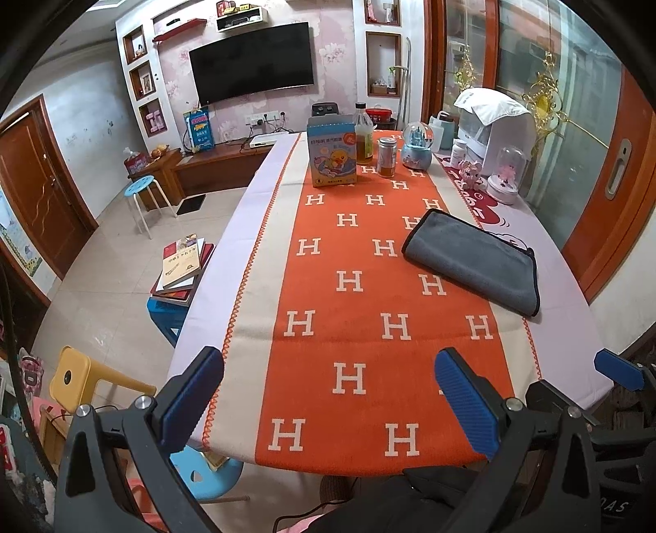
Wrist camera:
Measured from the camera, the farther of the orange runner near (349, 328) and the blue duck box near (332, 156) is the blue duck box.
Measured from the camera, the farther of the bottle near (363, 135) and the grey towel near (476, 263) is the bottle.
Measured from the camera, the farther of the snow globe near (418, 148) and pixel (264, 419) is the snow globe near (418, 148).
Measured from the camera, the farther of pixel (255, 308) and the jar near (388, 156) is the jar near (388, 156).
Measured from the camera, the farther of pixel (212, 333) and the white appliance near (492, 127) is the white appliance near (492, 127).
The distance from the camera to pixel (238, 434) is 28 centimeters.
